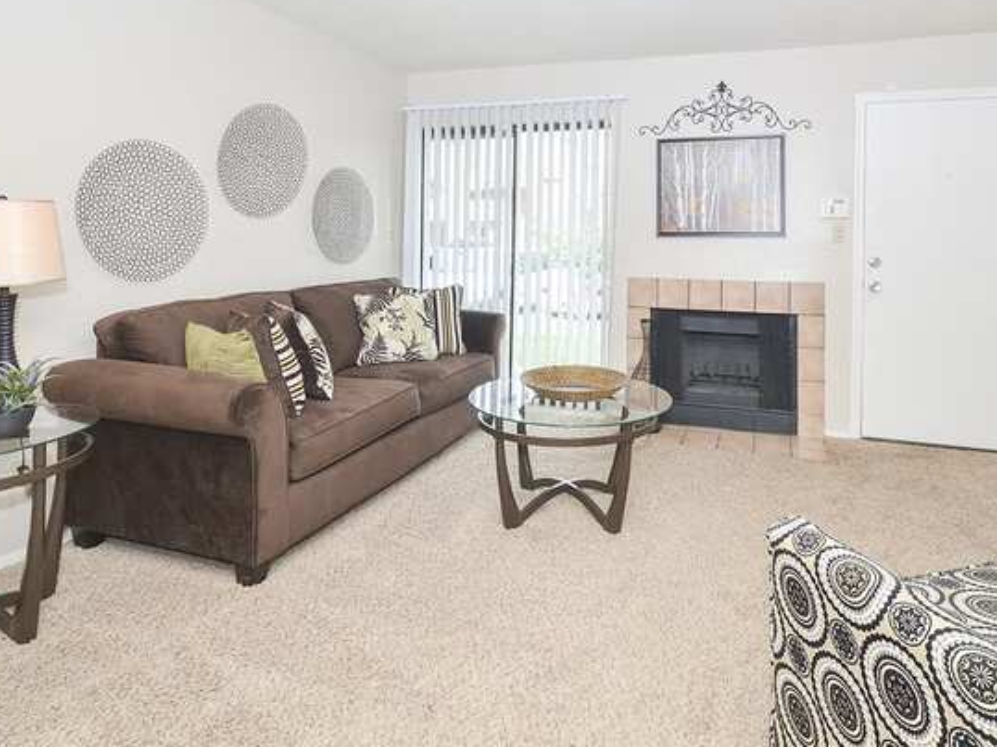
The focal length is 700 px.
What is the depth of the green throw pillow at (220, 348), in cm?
265.2
